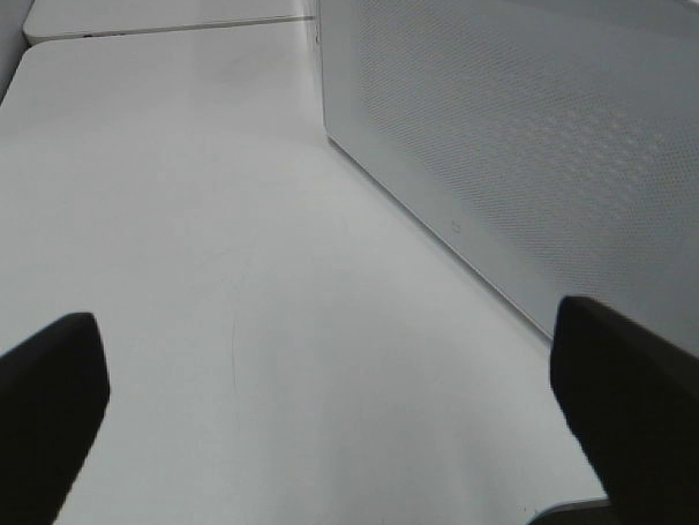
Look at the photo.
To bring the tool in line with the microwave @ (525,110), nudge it right.
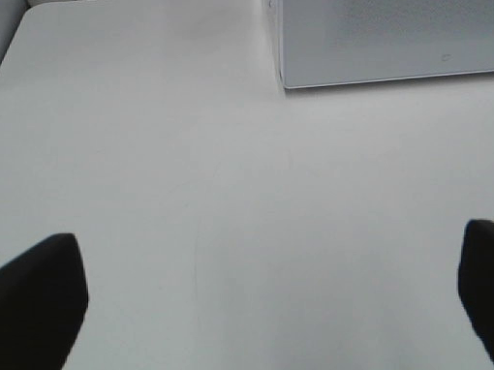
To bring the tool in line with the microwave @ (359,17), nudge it right.
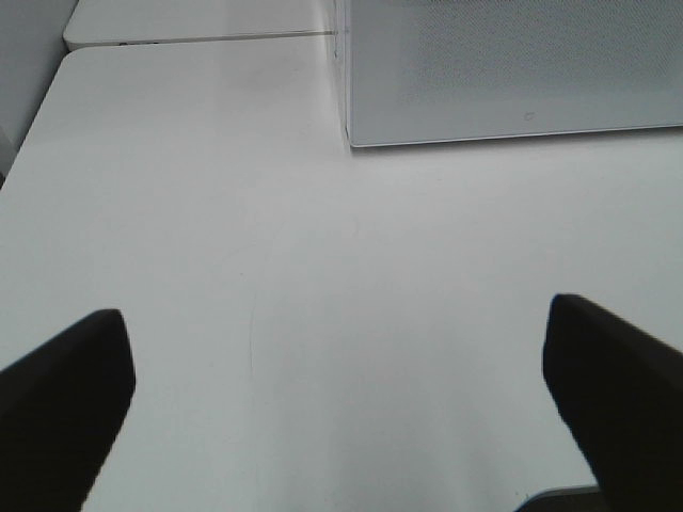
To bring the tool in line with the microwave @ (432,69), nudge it right.
